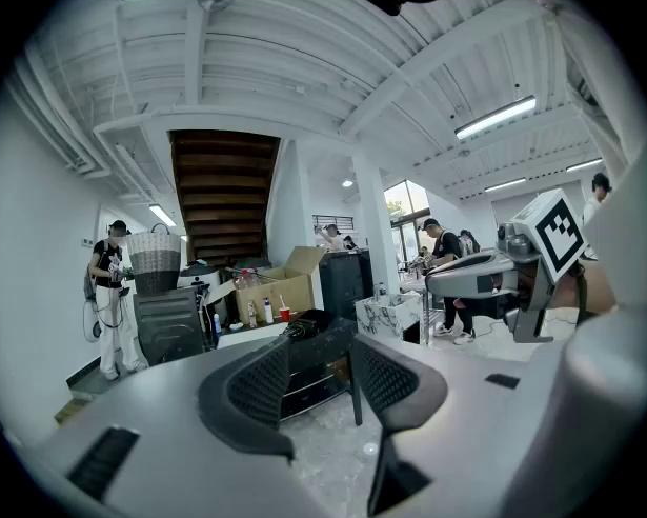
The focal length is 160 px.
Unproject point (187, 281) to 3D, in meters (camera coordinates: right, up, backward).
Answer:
(-1.556, -0.260, -1.488)

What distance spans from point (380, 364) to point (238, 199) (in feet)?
8.055

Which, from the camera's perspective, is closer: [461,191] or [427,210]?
[461,191]

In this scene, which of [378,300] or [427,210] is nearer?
[378,300]

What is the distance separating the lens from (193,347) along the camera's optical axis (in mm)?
668

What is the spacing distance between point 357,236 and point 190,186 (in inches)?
183.80

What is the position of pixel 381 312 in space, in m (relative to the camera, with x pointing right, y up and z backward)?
(0.469, -0.431, -1.215)

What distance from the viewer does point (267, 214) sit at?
2812 mm

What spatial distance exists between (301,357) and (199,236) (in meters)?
2.578

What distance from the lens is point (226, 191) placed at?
1884mm

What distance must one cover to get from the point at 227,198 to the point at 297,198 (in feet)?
3.576

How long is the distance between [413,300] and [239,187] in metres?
2.407

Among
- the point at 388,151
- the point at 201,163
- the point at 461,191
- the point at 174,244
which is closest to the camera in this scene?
the point at 174,244

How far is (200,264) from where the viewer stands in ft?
5.362

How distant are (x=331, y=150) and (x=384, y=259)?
151.7cm

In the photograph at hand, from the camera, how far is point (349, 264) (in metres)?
1.842

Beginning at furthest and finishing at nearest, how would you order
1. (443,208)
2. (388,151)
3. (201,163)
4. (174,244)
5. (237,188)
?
1. (443,208)
2. (388,151)
3. (237,188)
4. (201,163)
5. (174,244)

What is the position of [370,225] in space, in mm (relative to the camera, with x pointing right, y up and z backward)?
(580, 407, -1887)

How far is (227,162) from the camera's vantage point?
5.085ft

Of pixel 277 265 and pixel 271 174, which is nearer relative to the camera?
pixel 271 174

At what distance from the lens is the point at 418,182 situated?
9.326 ft

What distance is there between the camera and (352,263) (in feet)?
6.137

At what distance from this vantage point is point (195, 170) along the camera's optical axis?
1.440 m
